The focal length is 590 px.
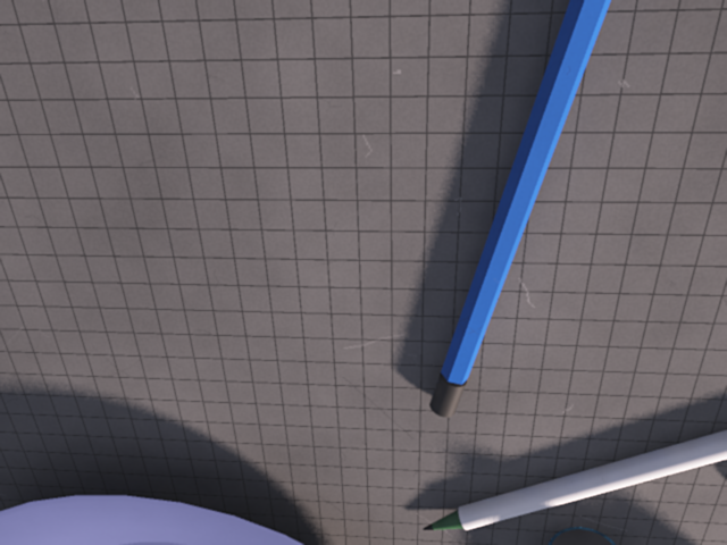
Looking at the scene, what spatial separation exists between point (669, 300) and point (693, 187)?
0.113ft

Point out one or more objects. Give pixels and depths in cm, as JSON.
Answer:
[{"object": "pencil", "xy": [519, 194], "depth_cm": 15.3}, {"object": "pen", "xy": [588, 483], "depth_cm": 20.0}]

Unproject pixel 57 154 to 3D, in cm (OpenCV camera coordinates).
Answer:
(-8.7, -3.3, 16.8)

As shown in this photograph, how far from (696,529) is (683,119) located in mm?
154

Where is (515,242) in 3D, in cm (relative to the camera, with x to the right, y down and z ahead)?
(4.1, -0.8, 15.9)

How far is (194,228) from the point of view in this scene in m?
0.17

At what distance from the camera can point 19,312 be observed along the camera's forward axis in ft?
0.64

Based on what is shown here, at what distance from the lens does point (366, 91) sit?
0.15 metres

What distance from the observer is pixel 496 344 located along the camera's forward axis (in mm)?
185

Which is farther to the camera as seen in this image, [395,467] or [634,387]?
[395,467]

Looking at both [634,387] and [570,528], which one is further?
[570,528]

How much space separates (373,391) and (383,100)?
96 mm

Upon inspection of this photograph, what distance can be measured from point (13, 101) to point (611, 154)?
161 mm

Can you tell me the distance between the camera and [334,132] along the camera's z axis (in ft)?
0.52

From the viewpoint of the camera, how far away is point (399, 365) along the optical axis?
19.2 cm

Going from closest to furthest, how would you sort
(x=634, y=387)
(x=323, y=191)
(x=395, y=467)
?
1. (x=323, y=191)
2. (x=634, y=387)
3. (x=395, y=467)

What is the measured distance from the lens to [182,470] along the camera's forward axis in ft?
0.74

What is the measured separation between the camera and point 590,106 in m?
0.15
